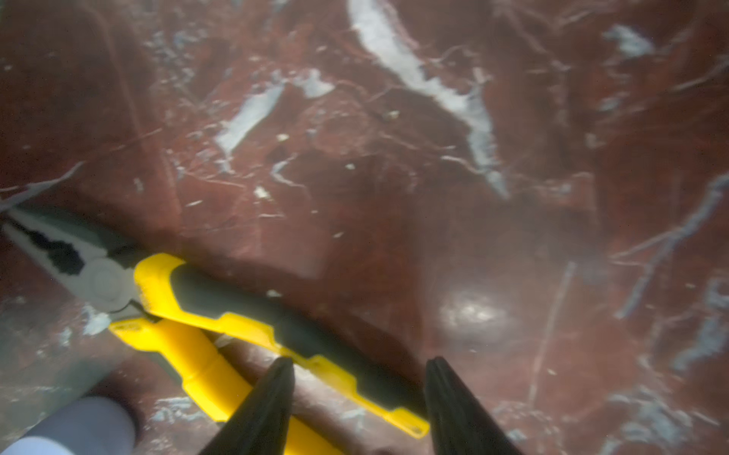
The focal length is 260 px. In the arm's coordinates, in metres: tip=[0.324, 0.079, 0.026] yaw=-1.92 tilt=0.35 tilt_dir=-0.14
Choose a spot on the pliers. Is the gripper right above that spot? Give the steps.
Pliers: at (160, 300)
Where the gripper would land: (359, 369)
Error right in the image ≈ -0.074 m
Error up in the image ≈ 0.023 m
Image right, in the arm's axes = (cos(yaw), sin(yaw)) = (cos(-1.92), sin(-1.92)) = (-0.342, -0.940)
Image up, in the arm's axes = (-sin(yaw), cos(yaw)) = (0.940, -0.342)
Move = error right × image right + error up × image up = -0.074 × (-0.342, -0.940) + 0.023 × (0.940, -0.342) = (0.047, 0.062) m
New position = tip + move = (0.324, 0.079) + (0.047, 0.062) = (0.371, 0.141) m
Distance to move = √(0.047² + 0.062²) = 0.078 m
Lined up (within 0.02 m)? 0.078 ≥ 0.02, so no
